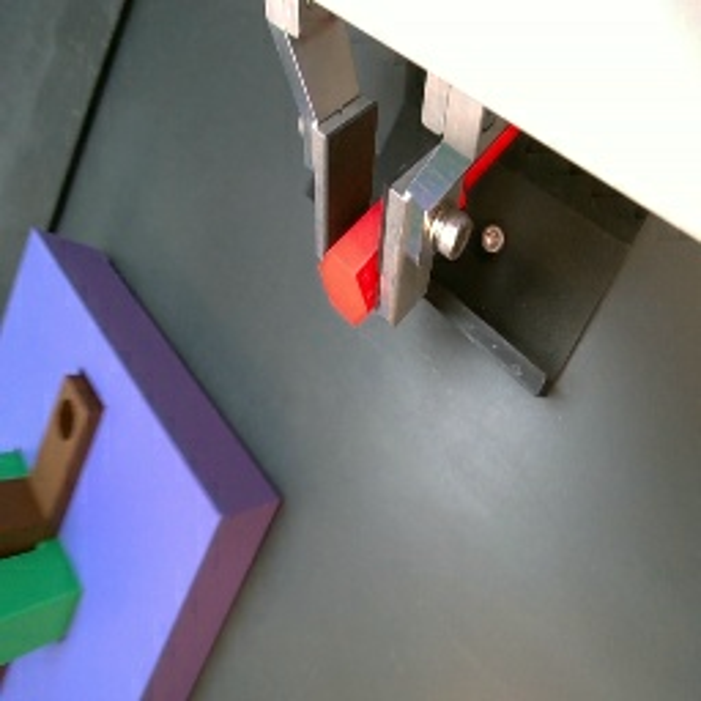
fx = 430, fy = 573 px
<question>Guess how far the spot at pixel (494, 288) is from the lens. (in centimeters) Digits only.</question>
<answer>19.7</answer>
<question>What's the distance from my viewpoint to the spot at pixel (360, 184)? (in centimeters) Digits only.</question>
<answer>15.6</answer>
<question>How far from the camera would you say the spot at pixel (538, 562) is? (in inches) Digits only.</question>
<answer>7.4</answer>
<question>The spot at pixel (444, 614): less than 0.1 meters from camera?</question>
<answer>no</answer>
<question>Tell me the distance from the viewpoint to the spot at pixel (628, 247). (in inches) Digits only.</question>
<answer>6.8</answer>
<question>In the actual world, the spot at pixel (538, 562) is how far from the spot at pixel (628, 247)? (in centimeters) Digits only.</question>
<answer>10.7</answer>
